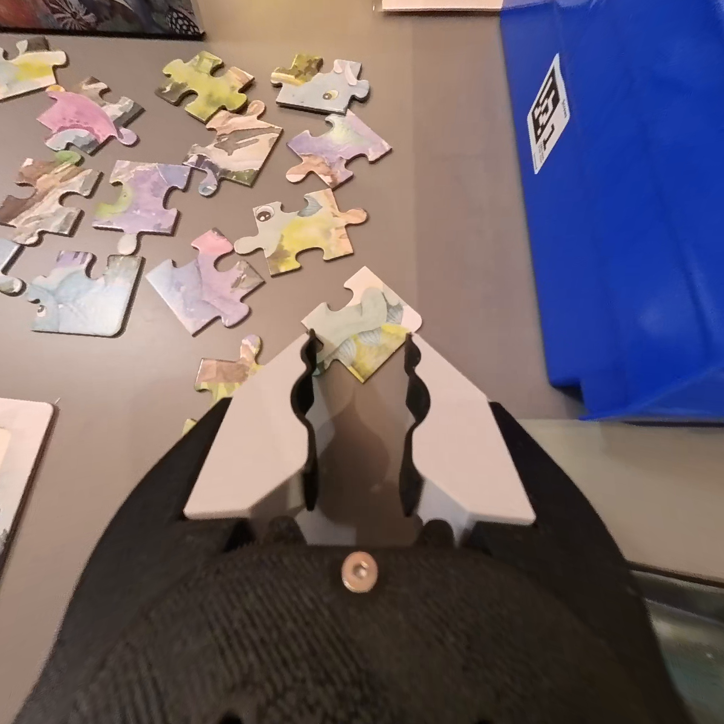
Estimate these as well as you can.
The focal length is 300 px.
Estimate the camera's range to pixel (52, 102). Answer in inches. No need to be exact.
About 8 inches.
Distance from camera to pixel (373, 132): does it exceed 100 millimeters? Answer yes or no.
Yes.
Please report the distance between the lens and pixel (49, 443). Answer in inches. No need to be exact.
About 6 inches.
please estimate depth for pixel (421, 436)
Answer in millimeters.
About 80 millimeters.
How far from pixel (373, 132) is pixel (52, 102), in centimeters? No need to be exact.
About 21 centimeters.
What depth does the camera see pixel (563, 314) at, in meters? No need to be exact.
About 0.14 meters.
